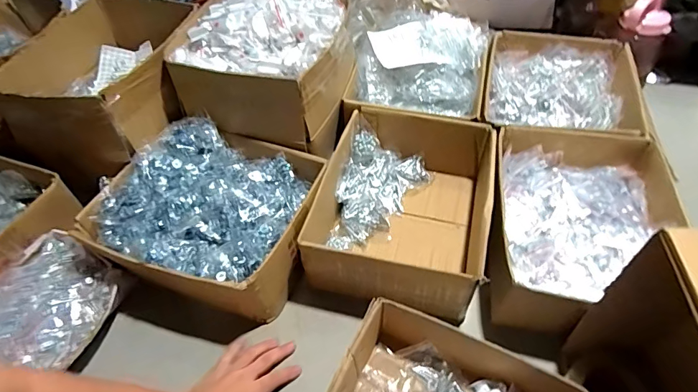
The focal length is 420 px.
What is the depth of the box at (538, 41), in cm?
86.6
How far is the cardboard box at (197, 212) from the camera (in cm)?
69.2
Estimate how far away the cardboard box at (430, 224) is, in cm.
70.9
